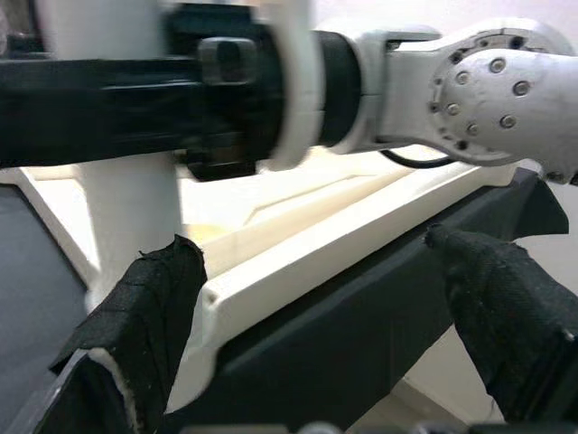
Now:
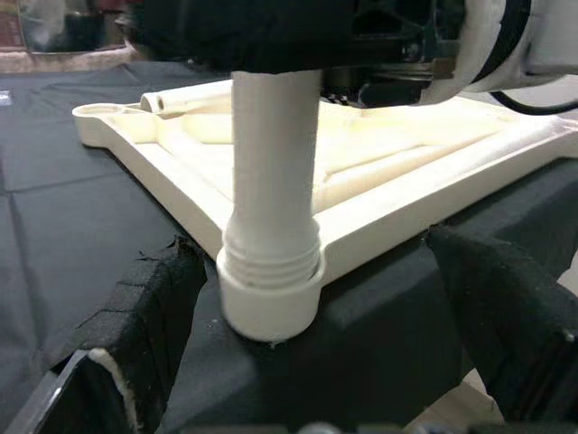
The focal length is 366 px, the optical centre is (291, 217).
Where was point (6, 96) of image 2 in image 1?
out of view
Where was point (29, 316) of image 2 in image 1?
out of view
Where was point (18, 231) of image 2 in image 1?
out of view
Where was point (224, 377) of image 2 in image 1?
hidden
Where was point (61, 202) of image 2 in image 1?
out of view
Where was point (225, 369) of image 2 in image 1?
hidden
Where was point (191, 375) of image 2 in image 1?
hidden
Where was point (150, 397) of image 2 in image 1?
on the gripper
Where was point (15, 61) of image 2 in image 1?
out of view
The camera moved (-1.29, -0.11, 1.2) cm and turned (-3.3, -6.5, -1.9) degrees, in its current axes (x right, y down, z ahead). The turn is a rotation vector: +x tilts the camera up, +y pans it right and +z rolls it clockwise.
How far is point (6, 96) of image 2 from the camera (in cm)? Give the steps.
In image 1: out of view, so can't triangulate
Estimated depth ≈ 57.6 cm
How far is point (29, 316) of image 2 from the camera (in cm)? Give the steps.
In image 1: out of view, so can't triangulate
Estimated depth ≈ 20.7 cm
